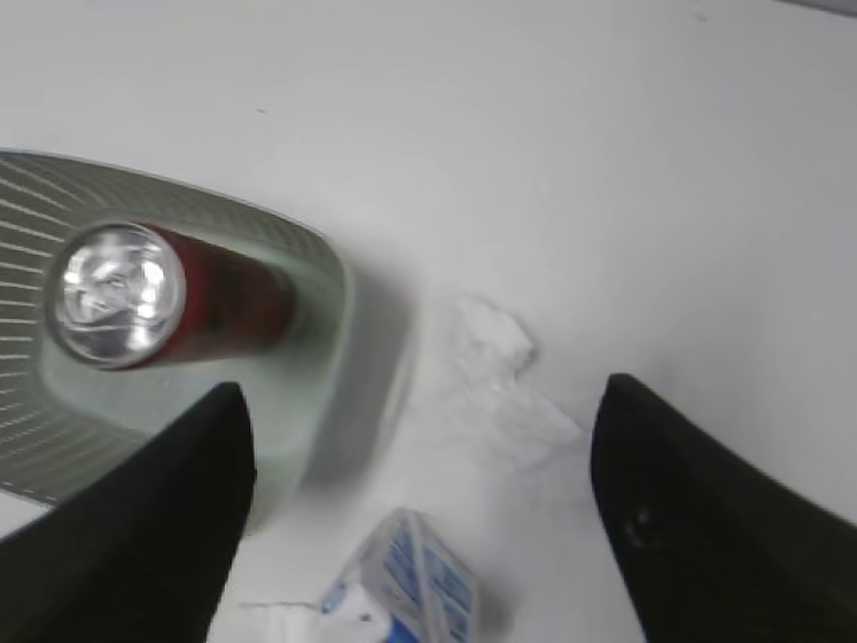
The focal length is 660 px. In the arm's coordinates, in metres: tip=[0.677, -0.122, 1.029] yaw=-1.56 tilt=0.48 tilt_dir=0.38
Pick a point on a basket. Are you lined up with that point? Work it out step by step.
Basket: at (330, 288)
Going straight down, the gripper lands at: (498, 352)
Error right in the picture ~ -0.094 m
Error up in the picture ~ 0.035 m
Picture right, in the arm's axes = (cos(yaw), sin(yaw)) = (cos(-1.56), sin(-1.56)) = (0.011, -1.000)
Picture up, in the arm's axes = (-sin(yaw), cos(yaw)) = (1.000, 0.011)
Move = error right * picture right + error up * picture up = -0.094 * (0.011, -1.000) + 0.035 * (1.000, 0.011) = (0.034, 0.094) m
Target = tip + move = (0.677, -0.122) + (0.034, 0.094) = (0.711, -0.028) m
Length of the move = sqrt(0.034**2 + 0.094**2) = 0.100 m
Lined up (within 0.02 m)? 0.100 >= 0.02, so no
